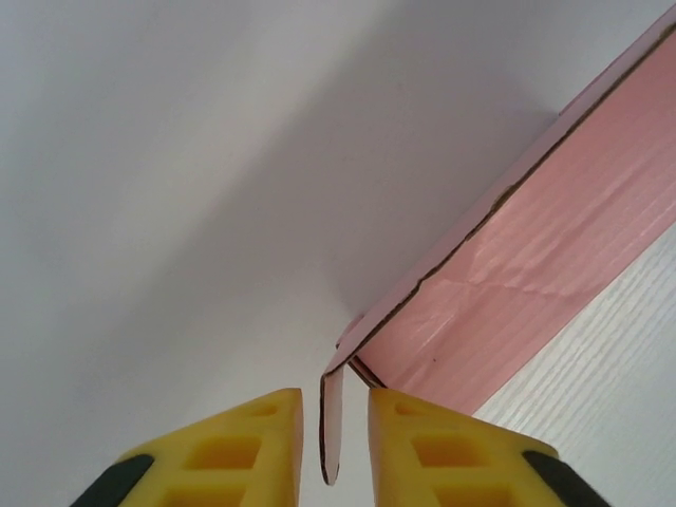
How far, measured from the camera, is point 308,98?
0.227 metres

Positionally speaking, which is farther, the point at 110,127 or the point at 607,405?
the point at 110,127

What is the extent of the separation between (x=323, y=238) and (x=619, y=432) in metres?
0.177

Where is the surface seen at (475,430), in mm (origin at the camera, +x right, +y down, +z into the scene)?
(24, 30, 71)

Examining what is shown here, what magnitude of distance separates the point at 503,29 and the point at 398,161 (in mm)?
91

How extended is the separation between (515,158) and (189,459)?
0.683 feet

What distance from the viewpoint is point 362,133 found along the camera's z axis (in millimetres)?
223

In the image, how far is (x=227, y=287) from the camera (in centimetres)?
22.4

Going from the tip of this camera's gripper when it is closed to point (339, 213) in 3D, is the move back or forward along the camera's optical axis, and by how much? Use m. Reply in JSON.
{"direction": "forward", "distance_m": 0.128}

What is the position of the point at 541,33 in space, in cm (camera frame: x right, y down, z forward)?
(11.0, -11.7, 21.8)

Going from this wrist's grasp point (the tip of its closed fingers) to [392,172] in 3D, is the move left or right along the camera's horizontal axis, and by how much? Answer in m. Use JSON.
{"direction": "right", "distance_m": 0.029}

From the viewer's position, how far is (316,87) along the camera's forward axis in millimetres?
227

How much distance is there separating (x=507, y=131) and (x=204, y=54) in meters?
0.173

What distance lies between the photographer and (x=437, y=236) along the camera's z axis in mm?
216

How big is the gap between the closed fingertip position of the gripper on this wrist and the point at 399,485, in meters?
0.037

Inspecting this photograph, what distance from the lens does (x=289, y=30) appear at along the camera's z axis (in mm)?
230

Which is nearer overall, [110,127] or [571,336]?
[571,336]

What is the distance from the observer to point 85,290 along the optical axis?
23.1cm

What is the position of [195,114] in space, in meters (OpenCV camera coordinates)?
(-0.077, -0.078, 0.232)

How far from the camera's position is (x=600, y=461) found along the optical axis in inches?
7.98

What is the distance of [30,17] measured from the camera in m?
0.244

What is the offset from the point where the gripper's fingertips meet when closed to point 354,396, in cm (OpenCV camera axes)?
(0.9, 3.9, 12.1)

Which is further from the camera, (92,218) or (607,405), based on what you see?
(92,218)

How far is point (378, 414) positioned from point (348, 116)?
18.0cm

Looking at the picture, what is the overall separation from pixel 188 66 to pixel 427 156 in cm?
14.4
